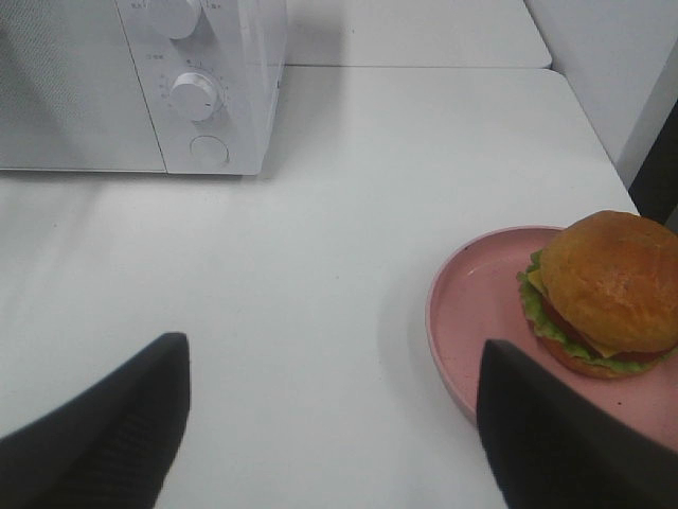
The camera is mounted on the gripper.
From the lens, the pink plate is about 16.3 in away.
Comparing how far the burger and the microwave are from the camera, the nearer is the burger.
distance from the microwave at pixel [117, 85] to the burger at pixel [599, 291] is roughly 15.3 in
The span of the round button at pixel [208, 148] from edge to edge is 1.3 in.
